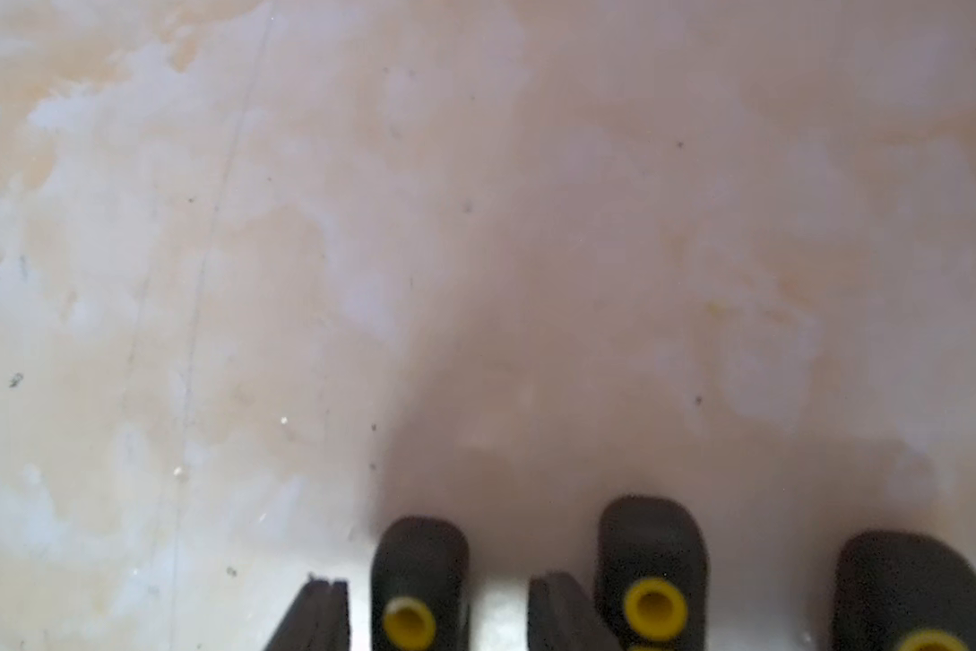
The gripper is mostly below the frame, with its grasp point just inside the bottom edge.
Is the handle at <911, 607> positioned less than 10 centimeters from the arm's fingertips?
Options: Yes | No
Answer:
Yes
